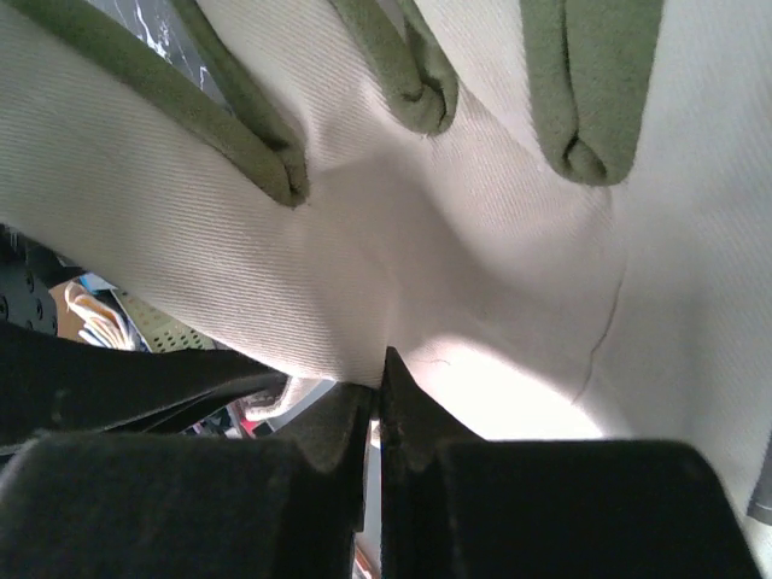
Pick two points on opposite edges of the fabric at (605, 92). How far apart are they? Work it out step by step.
Actual span ≈ 1.7 cm
Edge pixels: (531, 92), (647, 92)
Span in pixels = 647 - 531 = 116 px
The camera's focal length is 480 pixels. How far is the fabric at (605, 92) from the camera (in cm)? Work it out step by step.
Distance = focal length · actual span / span in pixels = 480 · 1.7 / 116 = 7.0 cm
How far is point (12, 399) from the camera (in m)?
0.079
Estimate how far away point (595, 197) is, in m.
0.084
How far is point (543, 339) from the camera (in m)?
0.121
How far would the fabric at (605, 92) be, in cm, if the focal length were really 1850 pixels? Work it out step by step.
Distance = focal length · actual span / span in pixels = 1850 · 1.7 / 116 = 27.1 cm
